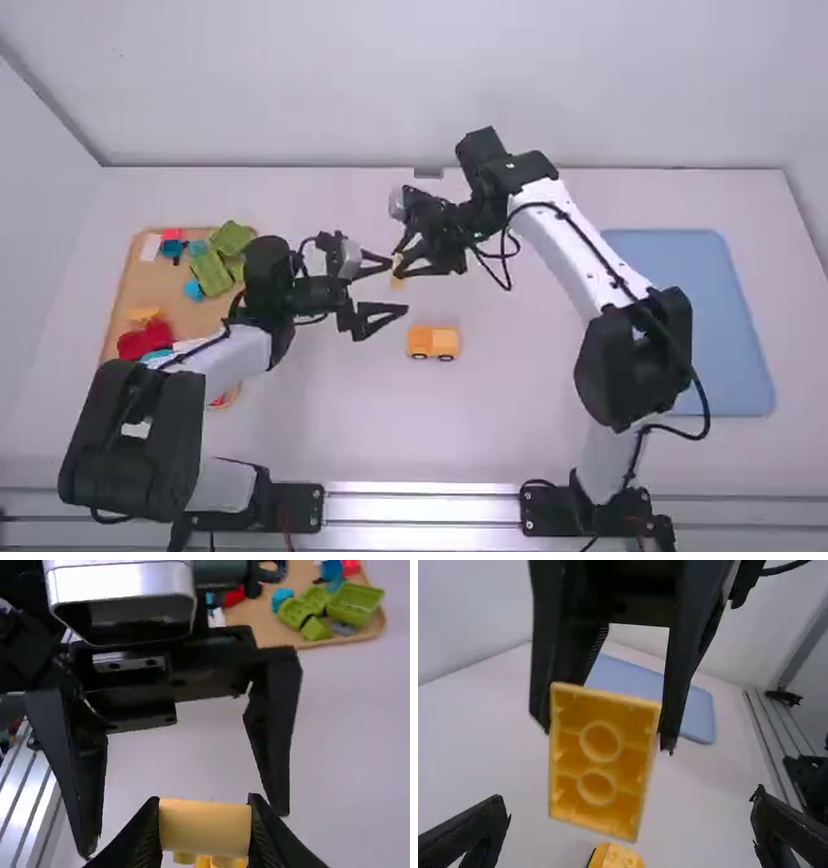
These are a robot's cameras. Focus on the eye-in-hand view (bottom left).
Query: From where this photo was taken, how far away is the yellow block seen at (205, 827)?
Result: ~8.4 cm.
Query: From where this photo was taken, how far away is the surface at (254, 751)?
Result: ~16.3 cm.
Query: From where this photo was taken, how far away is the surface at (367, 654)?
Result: ~39.0 cm.
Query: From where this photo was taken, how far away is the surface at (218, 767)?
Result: ~35.9 cm.
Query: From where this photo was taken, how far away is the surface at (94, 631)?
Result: ~9.6 cm.
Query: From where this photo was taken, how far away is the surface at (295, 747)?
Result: ~34.7 cm.
